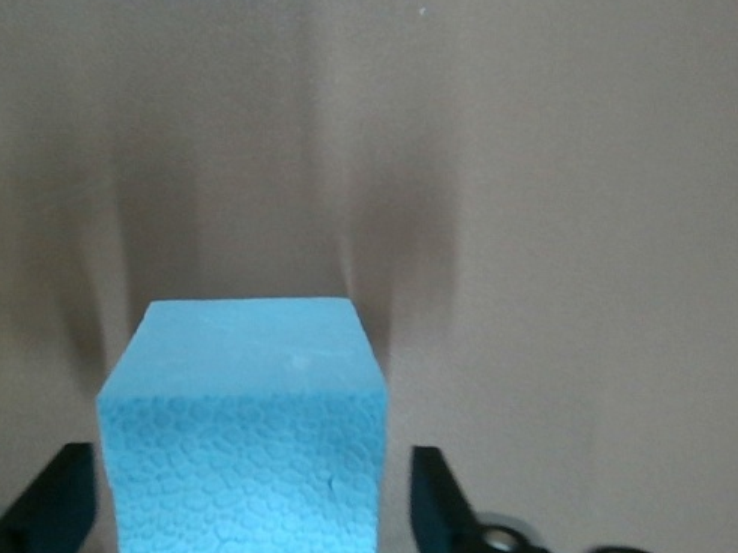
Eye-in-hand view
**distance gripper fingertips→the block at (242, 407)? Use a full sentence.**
The gap from the gripper tips to the block at (242, 407) is around 6.1 centimetres.

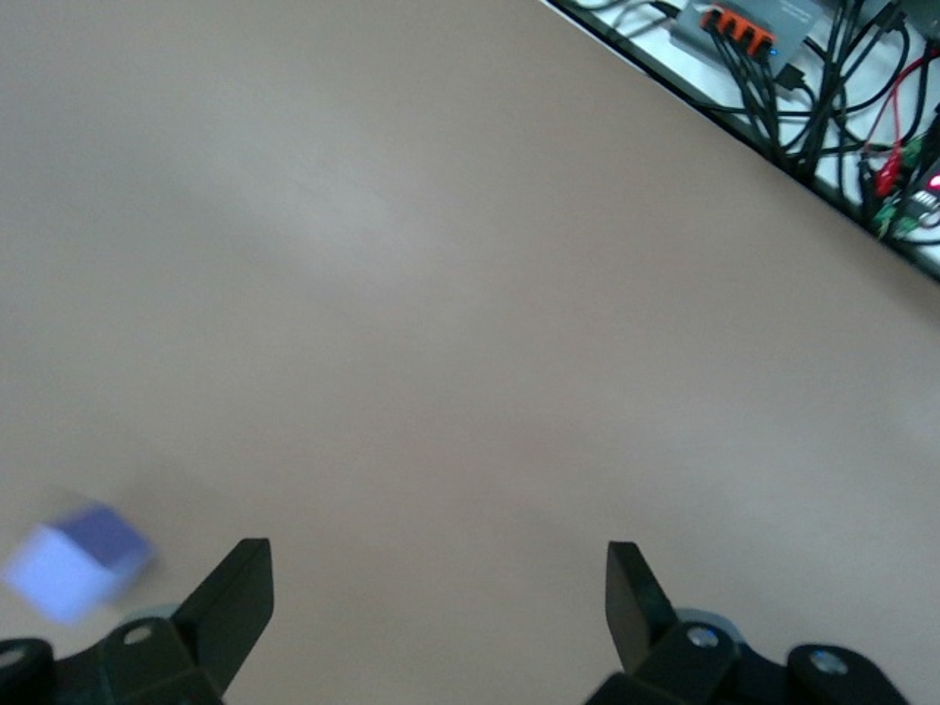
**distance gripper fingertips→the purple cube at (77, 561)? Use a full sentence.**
The gap from the gripper tips to the purple cube at (77, 561) is around 43.1 centimetres.

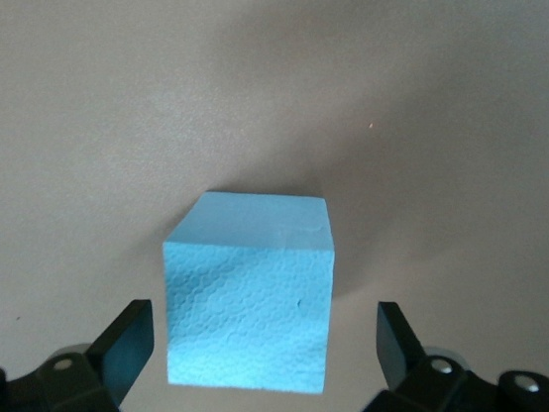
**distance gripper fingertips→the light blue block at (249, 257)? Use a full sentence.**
The gap from the gripper tips to the light blue block at (249, 257) is around 4.9 centimetres.

